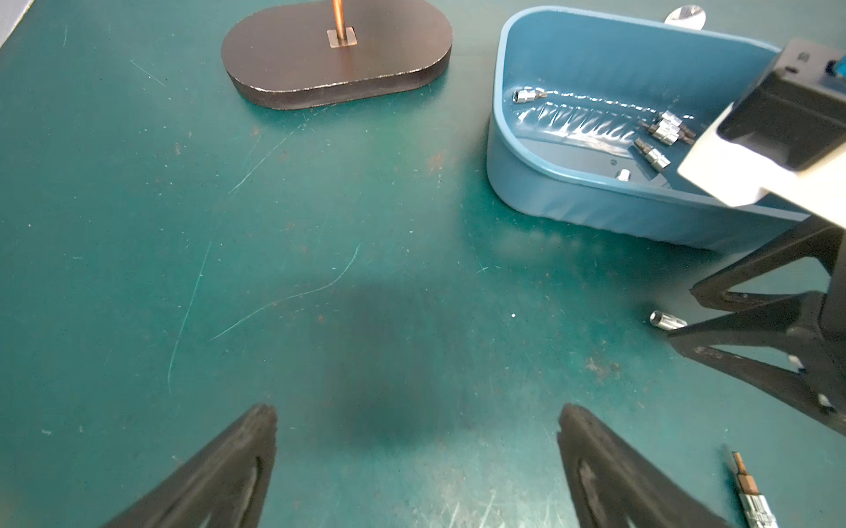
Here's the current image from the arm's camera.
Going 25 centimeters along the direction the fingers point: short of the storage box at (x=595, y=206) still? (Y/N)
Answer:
N
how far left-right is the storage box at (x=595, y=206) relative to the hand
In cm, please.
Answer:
right by 11.6
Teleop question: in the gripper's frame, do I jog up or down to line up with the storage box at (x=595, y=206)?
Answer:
up
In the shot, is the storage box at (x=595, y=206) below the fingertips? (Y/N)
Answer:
N
